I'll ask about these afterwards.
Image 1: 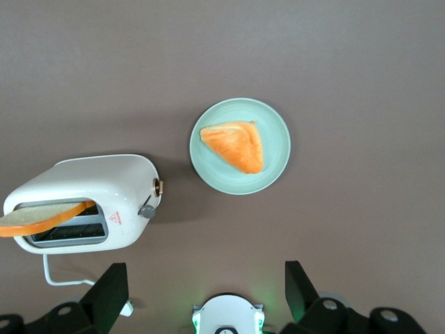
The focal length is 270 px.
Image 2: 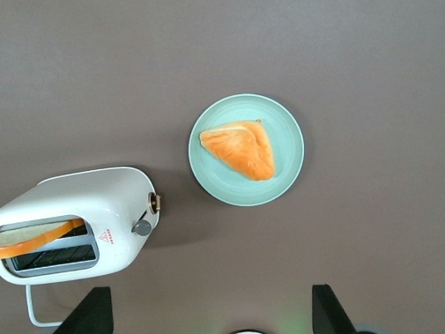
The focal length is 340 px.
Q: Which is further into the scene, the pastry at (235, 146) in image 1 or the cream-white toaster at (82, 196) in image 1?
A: The pastry
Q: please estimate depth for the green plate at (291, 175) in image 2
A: 60.1 cm
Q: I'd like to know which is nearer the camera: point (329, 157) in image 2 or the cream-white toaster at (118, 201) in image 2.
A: The cream-white toaster at (118, 201) in image 2
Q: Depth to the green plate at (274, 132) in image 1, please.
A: 53.5 cm
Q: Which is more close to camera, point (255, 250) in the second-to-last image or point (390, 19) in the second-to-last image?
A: Point (390, 19) in the second-to-last image
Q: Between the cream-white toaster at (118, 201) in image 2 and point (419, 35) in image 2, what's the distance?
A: 54.4 cm
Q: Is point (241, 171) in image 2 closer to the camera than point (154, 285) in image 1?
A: Yep
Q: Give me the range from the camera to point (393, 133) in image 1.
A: 54.3 cm
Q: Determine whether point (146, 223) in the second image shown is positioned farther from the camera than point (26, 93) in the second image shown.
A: Nope
